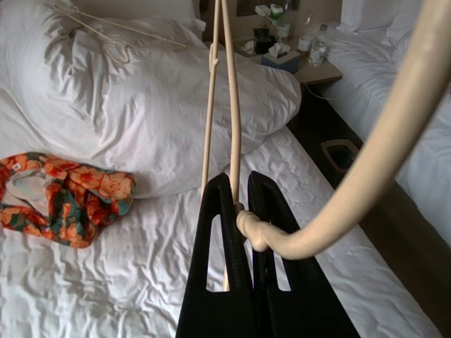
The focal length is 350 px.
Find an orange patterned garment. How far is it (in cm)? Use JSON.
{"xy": [57, 197], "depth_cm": 93.2}
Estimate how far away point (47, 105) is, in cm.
94.0
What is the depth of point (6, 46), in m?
0.96
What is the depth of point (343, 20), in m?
1.92
